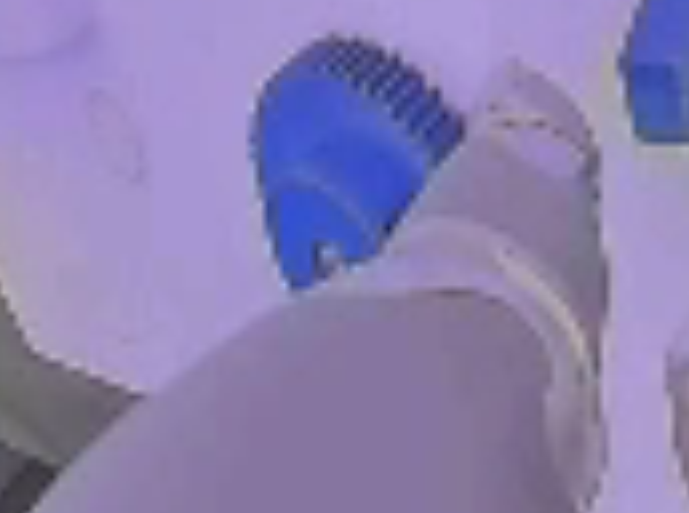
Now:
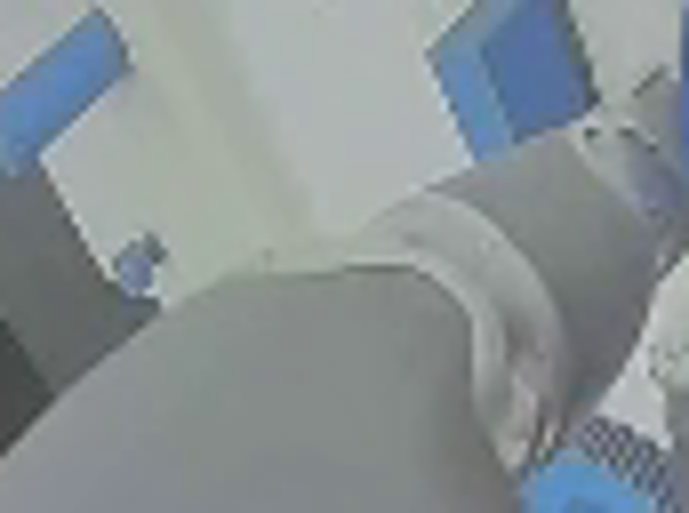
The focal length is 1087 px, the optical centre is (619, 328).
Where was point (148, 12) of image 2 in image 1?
out of view
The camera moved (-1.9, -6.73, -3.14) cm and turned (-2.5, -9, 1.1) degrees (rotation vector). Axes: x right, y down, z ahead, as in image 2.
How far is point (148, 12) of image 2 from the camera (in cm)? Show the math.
Match in image 1: out of view, so can't triangulate
Estimated depth ≈ 23.5 cm
